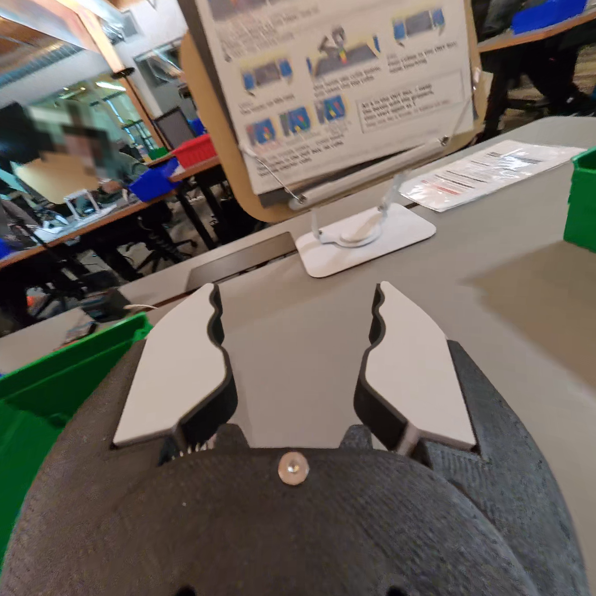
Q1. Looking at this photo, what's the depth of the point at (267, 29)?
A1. 28 centimetres

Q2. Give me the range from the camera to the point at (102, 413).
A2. 6 centimetres

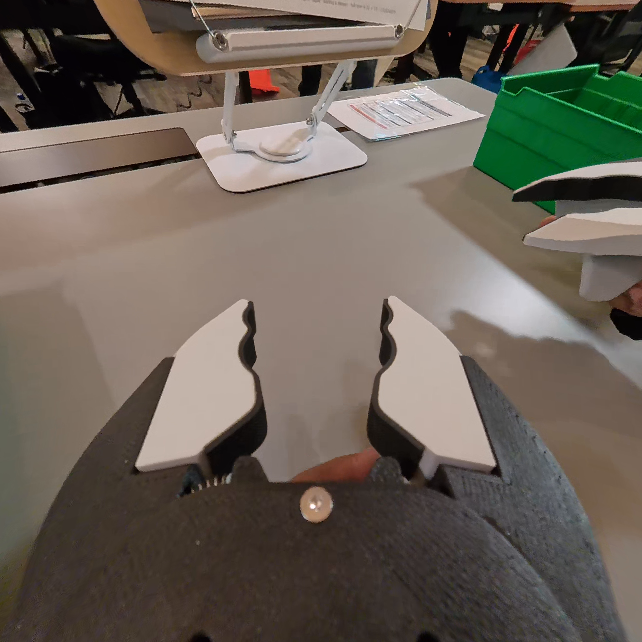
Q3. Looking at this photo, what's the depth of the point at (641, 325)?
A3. 21 centimetres

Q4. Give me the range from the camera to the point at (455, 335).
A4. 24 centimetres

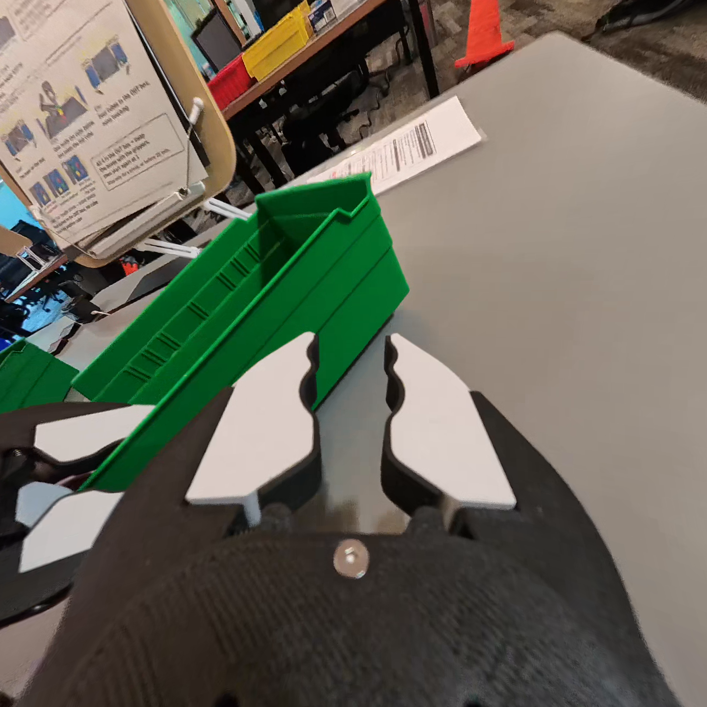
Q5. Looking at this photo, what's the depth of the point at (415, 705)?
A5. 4 centimetres

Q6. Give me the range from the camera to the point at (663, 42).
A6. 138 centimetres

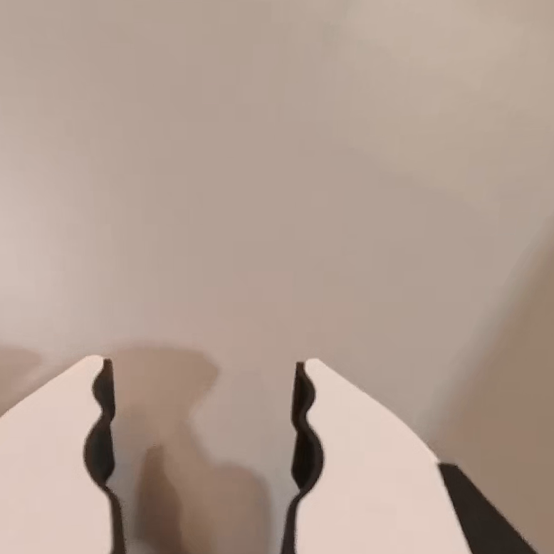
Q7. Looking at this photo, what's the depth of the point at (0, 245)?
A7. 18 centimetres

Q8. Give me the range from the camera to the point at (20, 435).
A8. 9 centimetres

